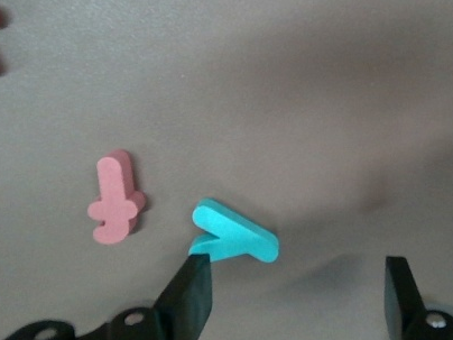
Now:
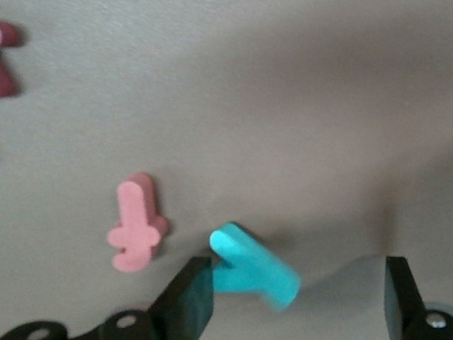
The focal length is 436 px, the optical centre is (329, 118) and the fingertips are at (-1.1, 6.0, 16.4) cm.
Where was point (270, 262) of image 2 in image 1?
[255, 234]
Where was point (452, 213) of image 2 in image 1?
[439, 204]
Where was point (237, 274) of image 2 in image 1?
[220, 245]
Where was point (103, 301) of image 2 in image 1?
[84, 273]
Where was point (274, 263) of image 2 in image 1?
[258, 235]
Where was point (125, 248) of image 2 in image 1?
[104, 221]
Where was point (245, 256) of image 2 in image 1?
[228, 228]
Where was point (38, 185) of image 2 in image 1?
[21, 161]
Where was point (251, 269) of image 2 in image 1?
[235, 240]
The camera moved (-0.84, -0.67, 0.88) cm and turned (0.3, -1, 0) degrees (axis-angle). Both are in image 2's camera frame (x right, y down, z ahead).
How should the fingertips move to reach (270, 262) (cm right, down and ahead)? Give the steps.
In image 1: (255, 234)
Lens distortion: small
Corrected for the turn = (255, 234) rotated by (-0.3, 1, 0) degrees = (263, 236)
Parallax in y = 236 - 262 = -26 px
Pixels from centre = 236 - 118 = 118 px
Depth = (focal length × move down - pixels from centre × move ahead) / parallax = (436 × (-0.67) - 118 × 0.88) / (-26) = (-292.12 - 103.84) / (-26) = -395.96 / (-26) = 15.2 cm
Right of the camera = (x - centre x) × depth / focal length = (270 - 329) × 15.2 / 436 = -2.1 cm
Down from the camera = (y - centre y) × depth / focal length = (262 - 118) × 15.2 / 436 = 5.0 cm
From the fingertips = (right, down, depth) - fingertips = (-2.1, 5.0, 15.2) - (-1.1, 6.0, 16.4) = (-1.0, -1.0, -1.2) cm
Between the fingers? maybe
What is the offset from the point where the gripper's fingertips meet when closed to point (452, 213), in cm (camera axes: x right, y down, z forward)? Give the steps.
In image 1: (439, 204)
Lens distortion: small
Corrected for the turn = (439, 204) rotated by (-0.3, 1, 0) degrees = (447, 207)
Parallax in y = 207 - 213 = -6 px, too small to triangulate
Estimated depth ≈ 15.8 cm
Right of the camera = (x - centre x) × depth / focal length = (452 - 329) × 15.8 / 436 = 4.5 cm
Down from the camera = (y - centre y) × depth / focal length = (213 - 118) × 15.8 / 436 = 3.4 cm
From the fingertips = (right, down, depth) - fingertips = (4.5, 3.4, 15.8) - (-1.1, 6.0, 16.4) = (5.6, -2.6, -0.6) cm
Between the fingers? no
